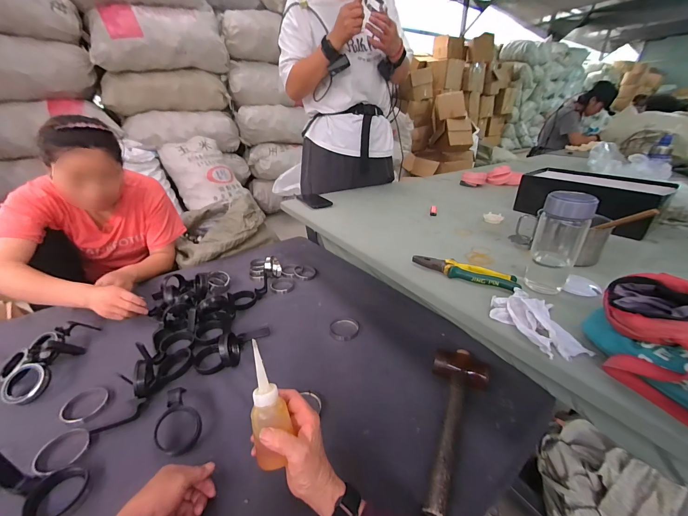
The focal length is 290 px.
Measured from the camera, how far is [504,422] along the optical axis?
20.20 inches

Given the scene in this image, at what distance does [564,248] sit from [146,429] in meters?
0.855

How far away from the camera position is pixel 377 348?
64.5cm

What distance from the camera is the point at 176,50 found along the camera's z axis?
1964 millimetres

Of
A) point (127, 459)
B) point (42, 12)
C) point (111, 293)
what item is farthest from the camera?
point (42, 12)

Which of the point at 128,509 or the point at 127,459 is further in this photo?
the point at 127,459

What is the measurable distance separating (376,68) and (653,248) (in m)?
0.884

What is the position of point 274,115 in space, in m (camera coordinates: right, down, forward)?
(-0.583, -1.191, 2.463)

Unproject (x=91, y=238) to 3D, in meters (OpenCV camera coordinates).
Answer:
(-0.774, -0.059, 0.902)

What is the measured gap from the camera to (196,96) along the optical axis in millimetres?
2228

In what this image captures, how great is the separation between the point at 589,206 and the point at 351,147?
0.751 metres

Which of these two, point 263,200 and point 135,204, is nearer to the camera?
point 135,204

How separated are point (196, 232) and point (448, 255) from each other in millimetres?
1054

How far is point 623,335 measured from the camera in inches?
14.25

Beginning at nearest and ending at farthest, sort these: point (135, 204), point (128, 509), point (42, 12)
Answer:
point (128, 509) < point (135, 204) < point (42, 12)

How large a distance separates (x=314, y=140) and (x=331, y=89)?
0.170 metres

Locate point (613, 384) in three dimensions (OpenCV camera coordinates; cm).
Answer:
(33.5, 15.8, 36.5)

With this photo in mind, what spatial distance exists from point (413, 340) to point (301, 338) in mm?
264

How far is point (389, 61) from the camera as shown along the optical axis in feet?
3.061

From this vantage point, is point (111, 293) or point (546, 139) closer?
point (111, 293)

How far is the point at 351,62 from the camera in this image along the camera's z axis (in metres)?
0.912

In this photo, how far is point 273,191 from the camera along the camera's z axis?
8.146 feet

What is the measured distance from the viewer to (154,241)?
99.8cm
